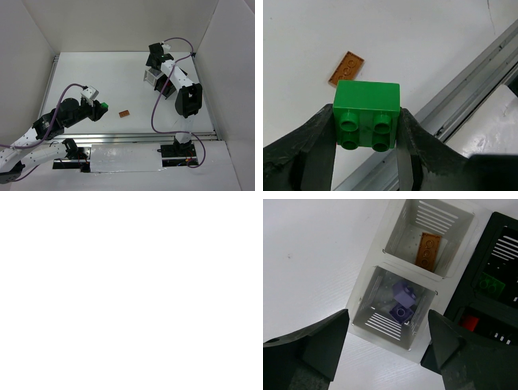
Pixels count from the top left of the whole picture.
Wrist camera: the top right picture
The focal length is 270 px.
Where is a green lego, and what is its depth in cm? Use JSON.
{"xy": [365, 114], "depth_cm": 12.8}
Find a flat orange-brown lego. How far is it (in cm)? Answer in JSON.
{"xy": [346, 68], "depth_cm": 44.2}
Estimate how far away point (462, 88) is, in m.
0.49
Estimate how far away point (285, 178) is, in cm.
6.4
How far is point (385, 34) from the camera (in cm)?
48.3
